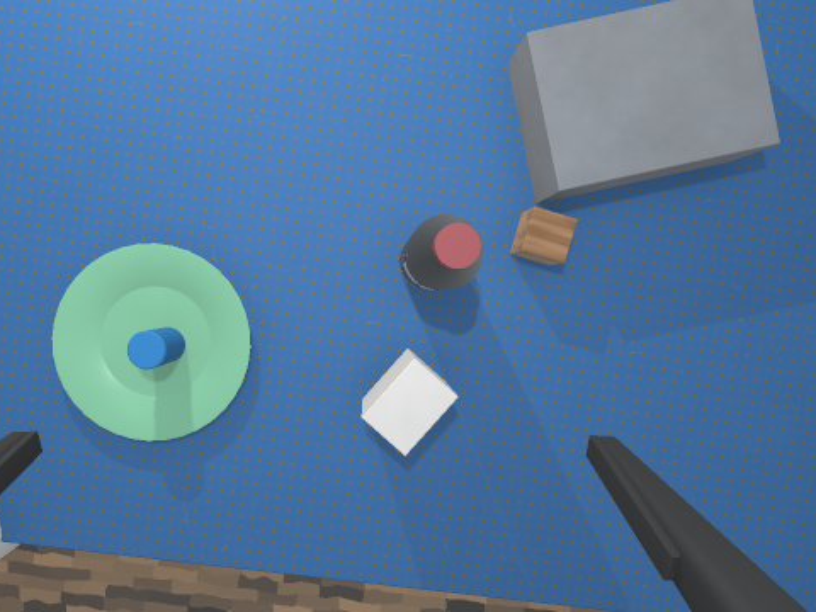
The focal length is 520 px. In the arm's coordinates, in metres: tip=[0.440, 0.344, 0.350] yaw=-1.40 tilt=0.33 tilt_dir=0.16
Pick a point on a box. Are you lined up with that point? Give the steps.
Box: pixel (407, 402)
Where the gripper would land: (359, 318)
Error right in the picture ≈ 0.042 m
Error up in the picture ≈ -0.066 m
Picture right, in the arm's axes = (cos(yaw), sin(yaw)) = (cos(-1.40), sin(-1.40)) = (0.170, -0.985)
Picture up, in the arm's axes = (-sin(yaw), cos(yaw)) = (0.985, 0.170)
Move = error right × picture right + error up × picture up = 0.042 × (0.170, -0.985) + (-0.066) × (0.985, 0.170) = (-0.058, -0.053) m
Target = tip + move = (0.440, 0.344) + (-0.058, -0.053) = (0.382, 0.291) m
Distance to move = √((-0.058)² + (-0.053)²) = 0.079 m
Lined up (within 0.02 m)? 0.079 ≥ 0.02, so no
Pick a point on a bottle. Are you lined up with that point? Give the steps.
Bottle: pixel (447, 250)
Where the gripper would land: (359, 318)
Error right in the picture ≈ 0.061 m
Error up in the picture ≈ 0.054 m
Picture right, in the arm's axes = (cos(yaw), sin(yaw)) = (cos(-1.40), sin(-1.40)) = (0.170, -0.985)
Picture up, in the arm's axes = (-sin(yaw), cos(yaw)) = (0.985, 0.170)
Move = error right × picture right + error up × picture up = 0.061 × (0.170, -0.985) + 0.054 × (0.985, 0.170) = (0.064, -0.051) m
Target = tip + move = (0.440, 0.344) + (0.064, -0.051) = (0.504, 0.293) m
Distance to move = √(0.064² + (-0.051)²) = 0.082 m
Lined up (within 0.02 m)? 0.082 ≥ 0.02, so no
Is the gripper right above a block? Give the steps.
Block: pixel (543, 237)
Where the gripper would land: (359, 318)
Error right in the picture ≈ 0.168 m
Error up in the picture ≈ 0.079 m
Picture right, in the arm's axes = (cos(yaw), sin(yaw)) = (cos(-1.40), sin(-1.40)) = (0.170, -0.985)
Picture up, in the arm's axes = (-sin(yaw), cos(yaw)) = (0.985, 0.170)
Move = error right × picture right + error up × picture up = 0.168 × (0.170, -0.985) + 0.079 × (0.985, 0.170) = (0.106, -0.152) m
Target = tip + move = (0.440, 0.344) + (0.106, -0.152) = (0.546, 0.192) m
Distance to move = √(0.106² + (-0.152)²) = 0.185 m
Lined up (within 0.02 m)? 0.185 ≥ 0.02, so no
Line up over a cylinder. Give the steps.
Cylinder: pixel (155, 347)
Where the gripper would land: (359, 318)
Error right in the picture ≈ -0.181 m
Error up in the picture ≈ -0.025 m
Picture right, in the arm's axes = (cos(yaw), sin(yaw)) = (cos(-1.40), sin(-1.40)) = (0.170, -0.985)
Picture up, in the arm's axes = (-sin(yaw), cos(yaw)) = (0.985, 0.170)
Move = error right × picture right + error up × picture up = -0.181 × (0.170, -0.985) + (-0.025) × (0.985, 0.170) = (-0.055, 0.174) m
Target = tip + move = (0.440, 0.344) + (-0.055, 0.174) = (0.385, 0.518) m
Distance to move = √((-0.055)² + 0.174²) = 0.182 m
Already lined up (within 0.02 m)? 0.182 ≥ 0.02, so no
